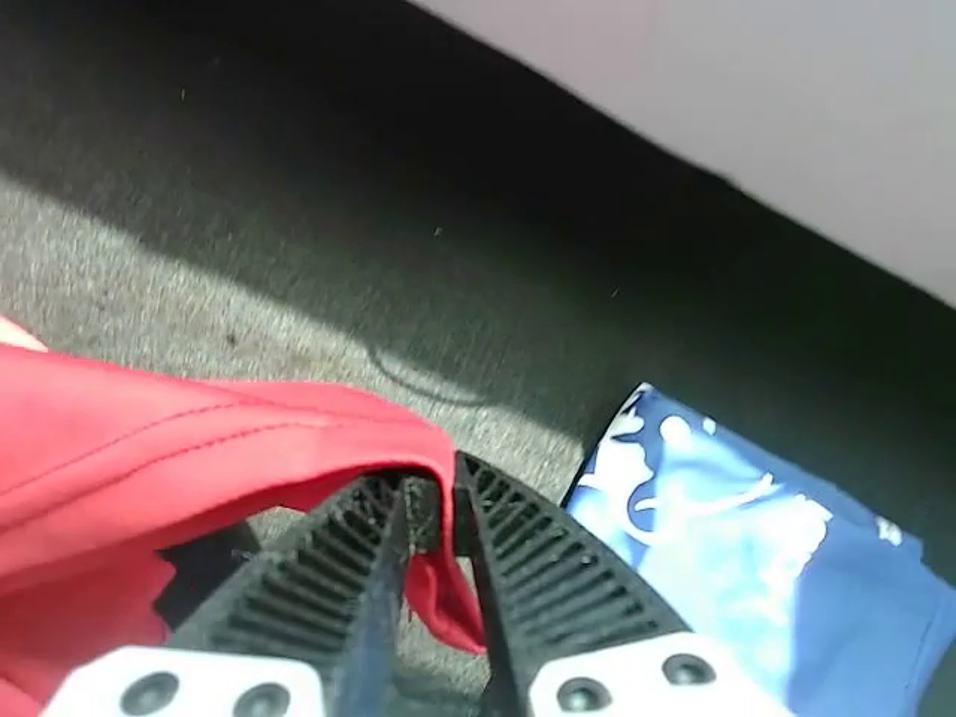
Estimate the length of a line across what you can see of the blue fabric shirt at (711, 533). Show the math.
Real size ≈ 18.4 cm
Edges: (590, 456), (931, 674)
Size in the image = sqrt((931 - 590)^2 + (674 - 456)^2) = 405 px
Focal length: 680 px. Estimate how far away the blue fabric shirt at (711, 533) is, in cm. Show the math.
Distance from the camera = focal length * real size / size in the image = 680 * 18.4 / 405 = 30.9 cm
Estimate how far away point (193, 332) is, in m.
0.278
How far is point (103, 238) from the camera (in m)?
0.279
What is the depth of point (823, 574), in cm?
29.6
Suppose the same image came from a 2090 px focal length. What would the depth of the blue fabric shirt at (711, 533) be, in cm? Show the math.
Distance from the camera = focal length * real size / size in the image = 2090 * 18.4 / 405 = 95.0 cm
